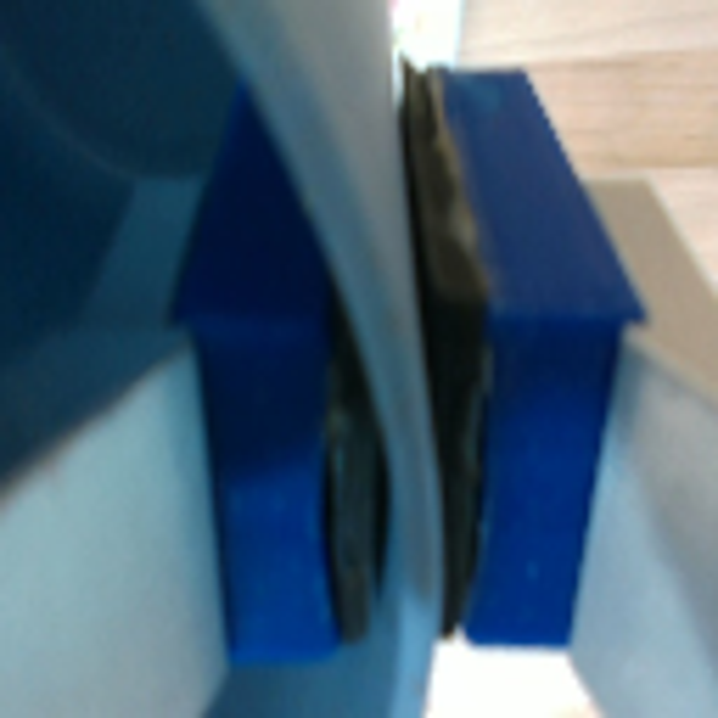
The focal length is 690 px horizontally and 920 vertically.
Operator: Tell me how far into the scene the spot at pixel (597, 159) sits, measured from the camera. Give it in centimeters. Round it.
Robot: Roughly 28cm.
